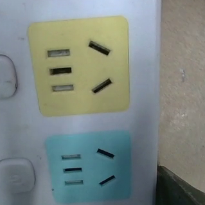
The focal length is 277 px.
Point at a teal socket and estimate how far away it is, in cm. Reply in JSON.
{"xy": [89, 164], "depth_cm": 10.3}
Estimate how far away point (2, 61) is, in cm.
8.8
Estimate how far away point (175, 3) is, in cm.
11.7
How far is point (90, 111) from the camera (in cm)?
9.5
